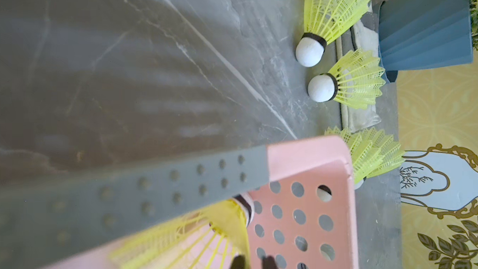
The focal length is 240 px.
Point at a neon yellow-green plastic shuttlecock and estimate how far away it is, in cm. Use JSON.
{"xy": [352, 81], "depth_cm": 24.7}
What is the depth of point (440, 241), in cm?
55.2
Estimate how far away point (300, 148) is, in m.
0.084
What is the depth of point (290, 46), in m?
0.227
